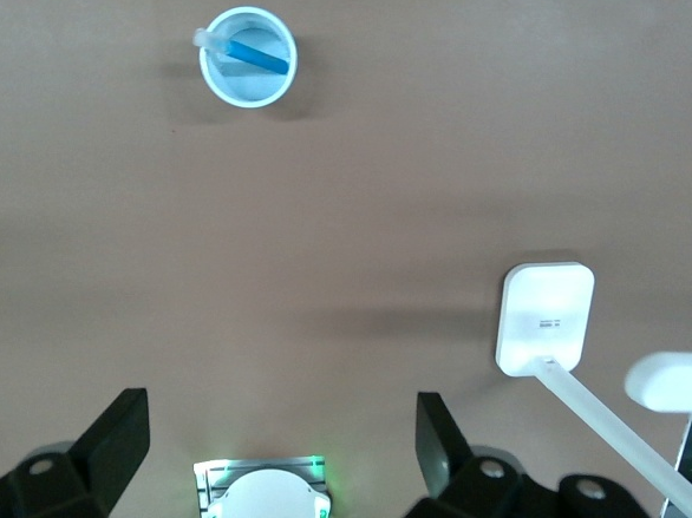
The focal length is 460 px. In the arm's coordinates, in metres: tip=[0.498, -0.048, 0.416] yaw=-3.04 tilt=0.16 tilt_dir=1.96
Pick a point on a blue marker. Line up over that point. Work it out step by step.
Blue marker: at (258, 56)
Going straight down, the gripper lands at: (288, 194)
Offset right in the image ≈ -0.028 m
Offset up in the image ≈ 0.156 m
Image right, in the arm's axes = (cos(yaw), sin(yaw)) = (cos(-3.04), sin(-3.04)) = (-0.995, -0.101)
Image up, in the arm's axes = (-sin(yaw), cos(yaw)) = (0.101, -0.995)
Move = offset right * image right + offset up * image up = -0.028 * (-0.995, -0.101) + 0.156 * (0.101, -0.995) = (0.044, -0.152) m
Goal = tip + move = (0.498, -0.048) + (0.044, -0.152) = (0.542, -0.200) m
Distance to move = sqrt(0.044^2 + (-0.152)^2) = 0.158 m
Already lined up (within 0.02 m)? 0.158 >= 0.02, so no
